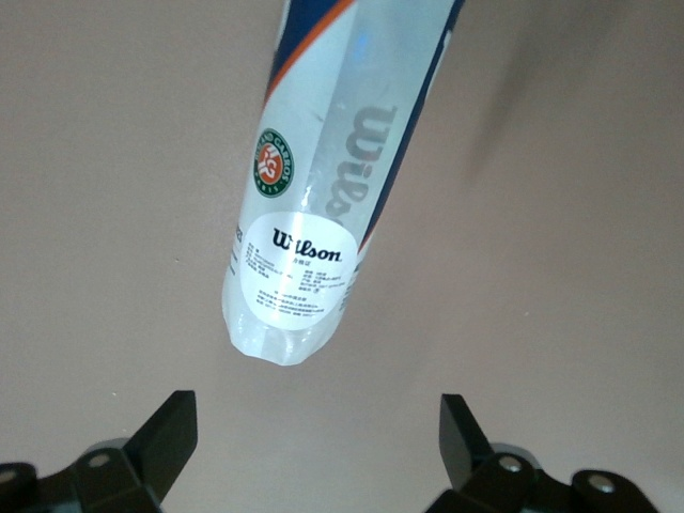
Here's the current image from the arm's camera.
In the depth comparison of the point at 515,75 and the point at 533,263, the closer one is the point at 515,75.
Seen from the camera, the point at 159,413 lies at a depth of 13 centimetres.
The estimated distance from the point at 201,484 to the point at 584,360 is 38 centimetres.
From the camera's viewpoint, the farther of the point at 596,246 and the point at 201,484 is the point at 201,484.
